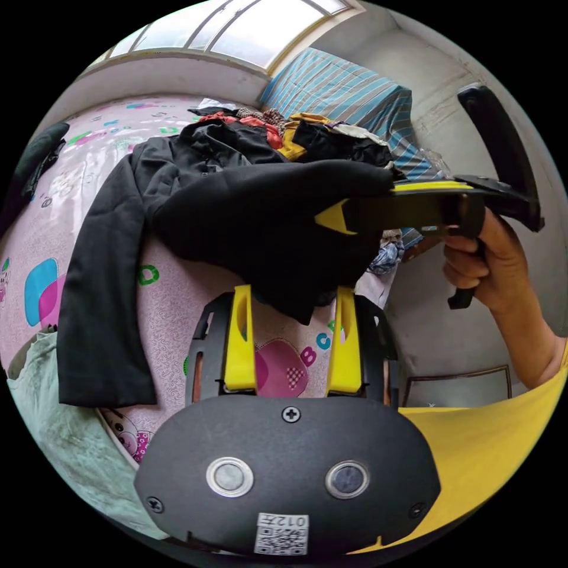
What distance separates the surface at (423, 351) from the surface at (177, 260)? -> Estimated: 118.4 inches.
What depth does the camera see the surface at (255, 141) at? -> I'd estimate 21.3 inches.
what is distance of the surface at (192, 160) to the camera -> The camera is 15.5 inches from the surface at (192, 160).
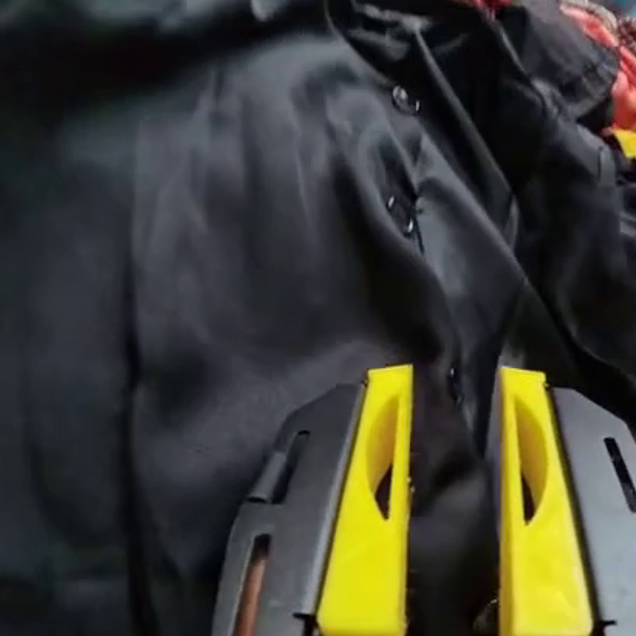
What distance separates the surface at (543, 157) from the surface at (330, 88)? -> Estimated: 6.7 inches.
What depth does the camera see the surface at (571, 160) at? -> I'd estimate 11.6 inches.
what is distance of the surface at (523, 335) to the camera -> The camera is 10.1 inches from the surface at (523, 335).
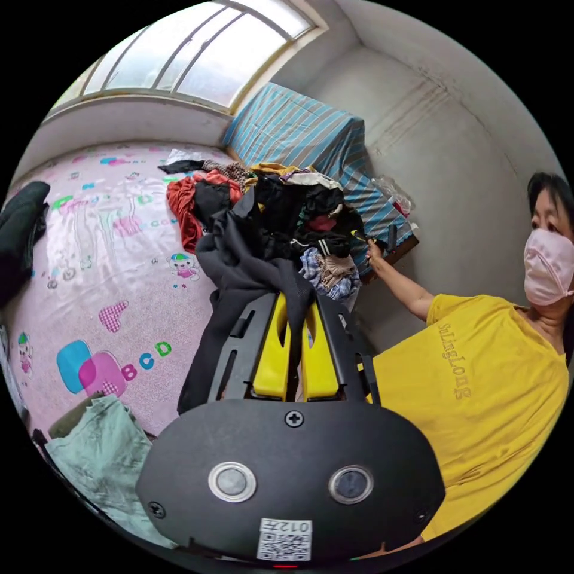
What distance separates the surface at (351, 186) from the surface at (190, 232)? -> Estimated: 50.4 inches.
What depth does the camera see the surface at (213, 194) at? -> I'd estimate 31.5 inches.
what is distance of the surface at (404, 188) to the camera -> The camera is 55.8 inches from the surface at (404, 188).
